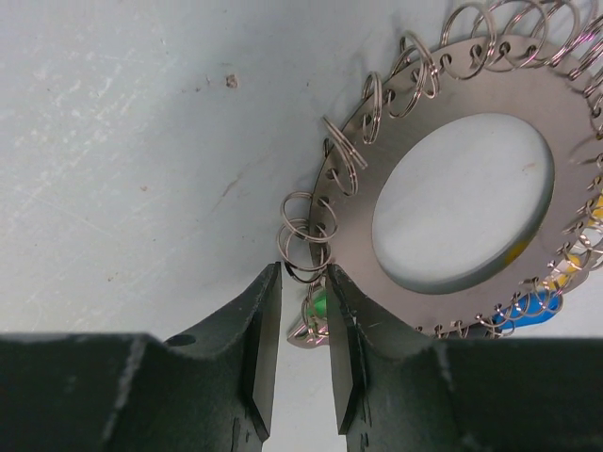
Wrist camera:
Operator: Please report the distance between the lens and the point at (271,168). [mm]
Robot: I'd say 138 millimeters.
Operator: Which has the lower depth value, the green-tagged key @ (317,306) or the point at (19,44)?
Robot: the point at (19,44)
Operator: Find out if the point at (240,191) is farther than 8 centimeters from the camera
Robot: yes
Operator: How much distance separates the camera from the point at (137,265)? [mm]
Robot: About 143 millimeters.
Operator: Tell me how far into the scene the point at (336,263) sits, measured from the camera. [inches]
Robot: Looks like 6.5 inches.
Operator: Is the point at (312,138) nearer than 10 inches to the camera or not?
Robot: yes
